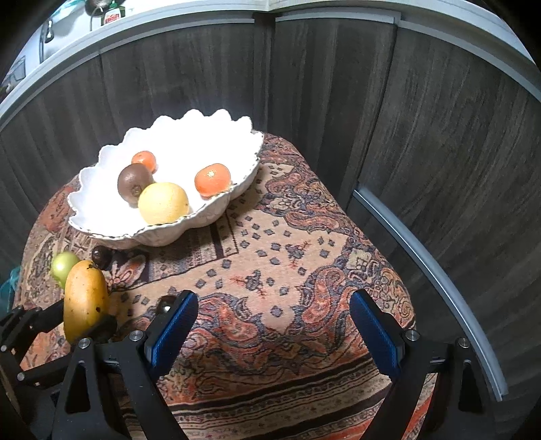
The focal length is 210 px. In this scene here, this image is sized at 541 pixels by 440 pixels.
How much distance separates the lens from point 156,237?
16.4 cm

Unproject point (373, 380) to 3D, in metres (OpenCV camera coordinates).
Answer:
(0.087, 0.129, 0.133)

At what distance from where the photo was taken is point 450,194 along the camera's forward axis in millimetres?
210

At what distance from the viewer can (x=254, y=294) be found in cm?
18.6

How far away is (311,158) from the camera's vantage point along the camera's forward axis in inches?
18.69

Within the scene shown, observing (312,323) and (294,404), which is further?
(312,323)

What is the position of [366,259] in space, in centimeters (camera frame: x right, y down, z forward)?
(10.1, 2.9, 21.1)

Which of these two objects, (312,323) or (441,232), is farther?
(441,232)

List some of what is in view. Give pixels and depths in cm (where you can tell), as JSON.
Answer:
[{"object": "apple", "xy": [64, 265]}, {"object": "patterned cloth", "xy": [287, 257], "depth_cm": 21.2}, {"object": "bowl", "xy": [101, 216], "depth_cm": 21.6}, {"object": "mango", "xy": [85, 299]}, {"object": "lemon", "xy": [163, 202], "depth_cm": 18.8}]

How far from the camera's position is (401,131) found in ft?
0.802

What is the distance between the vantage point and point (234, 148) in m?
0.287

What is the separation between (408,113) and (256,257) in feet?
0.946

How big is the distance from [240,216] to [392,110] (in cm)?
27.5

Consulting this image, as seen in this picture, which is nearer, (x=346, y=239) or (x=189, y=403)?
(x=189, y=403)

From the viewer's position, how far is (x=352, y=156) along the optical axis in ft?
1.176

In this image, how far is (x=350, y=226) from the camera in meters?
0.240

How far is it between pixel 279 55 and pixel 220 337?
1.941 feet

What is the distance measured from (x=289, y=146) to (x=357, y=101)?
152mm
